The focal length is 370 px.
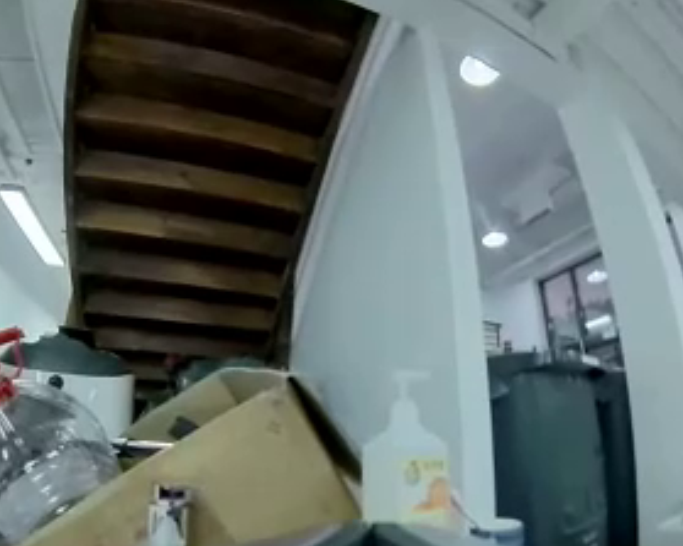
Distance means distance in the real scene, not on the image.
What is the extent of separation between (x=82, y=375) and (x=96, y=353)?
0.111 metres

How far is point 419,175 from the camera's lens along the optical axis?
121.3cm

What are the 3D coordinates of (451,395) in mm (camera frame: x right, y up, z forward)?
(270, -295, 839)

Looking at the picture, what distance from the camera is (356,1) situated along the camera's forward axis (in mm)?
1354

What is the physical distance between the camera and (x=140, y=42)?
144.8 centimetres

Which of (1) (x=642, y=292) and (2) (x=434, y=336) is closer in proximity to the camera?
(2) (x=434, y=336)

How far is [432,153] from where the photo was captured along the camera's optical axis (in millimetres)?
1166

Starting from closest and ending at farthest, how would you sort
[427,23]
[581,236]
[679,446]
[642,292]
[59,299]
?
1. [679,446]
2. [642,292]
3. [427,23]
4. [59,299]
5. [581,236]

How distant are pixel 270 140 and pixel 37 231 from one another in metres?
2.109

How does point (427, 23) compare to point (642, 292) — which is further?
point (427, 23)

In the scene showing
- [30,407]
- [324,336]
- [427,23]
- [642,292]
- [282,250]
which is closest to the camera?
[30,407]

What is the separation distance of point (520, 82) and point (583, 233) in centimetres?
504.7

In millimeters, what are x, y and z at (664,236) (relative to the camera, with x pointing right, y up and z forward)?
(1286, 201, 1202)

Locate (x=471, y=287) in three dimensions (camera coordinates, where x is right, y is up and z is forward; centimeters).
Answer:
(34.8, -3.3, 95.8)

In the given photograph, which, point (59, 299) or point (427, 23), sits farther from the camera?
point (59, 299)

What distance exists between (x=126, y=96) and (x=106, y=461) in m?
1.729

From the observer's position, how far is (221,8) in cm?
139.8

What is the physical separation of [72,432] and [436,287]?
2.897 feet

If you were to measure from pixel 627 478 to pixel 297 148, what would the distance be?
212.1 cm

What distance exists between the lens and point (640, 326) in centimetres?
114.1

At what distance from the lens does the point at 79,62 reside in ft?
4.445

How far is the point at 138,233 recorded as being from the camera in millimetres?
1802

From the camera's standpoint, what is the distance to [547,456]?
35.12 inches
